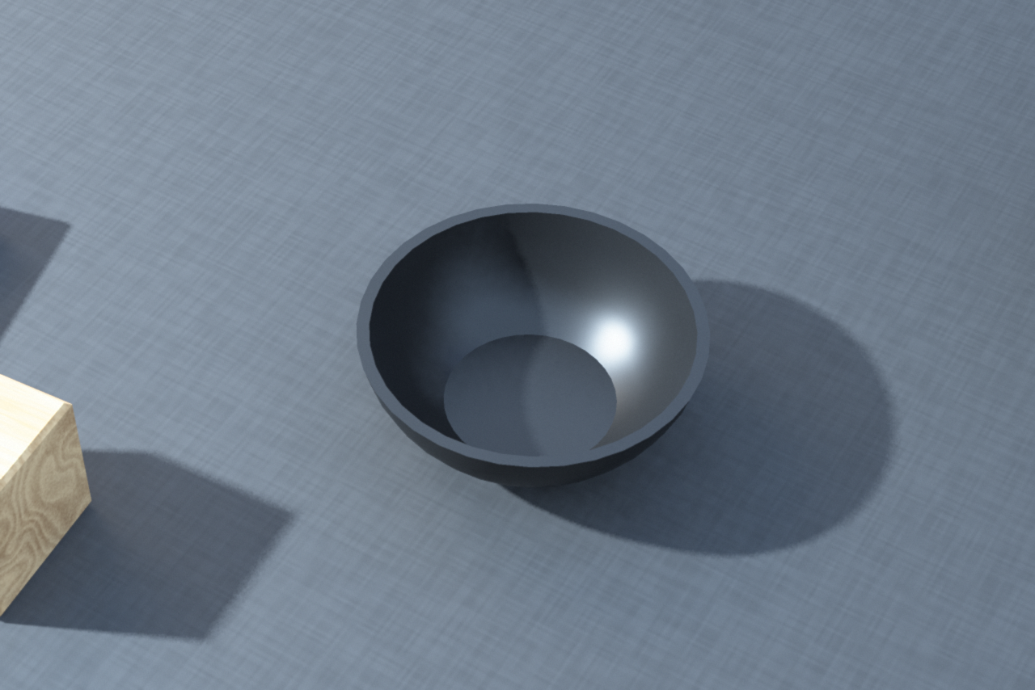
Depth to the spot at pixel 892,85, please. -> Maybe 622 mm.
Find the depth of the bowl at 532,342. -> Looks like 549 mm.
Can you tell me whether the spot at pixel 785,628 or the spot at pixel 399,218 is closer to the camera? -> The spot at pixel 785,628, it seems.
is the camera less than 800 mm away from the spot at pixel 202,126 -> yes
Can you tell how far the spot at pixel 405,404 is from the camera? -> Maybe 522 mm.
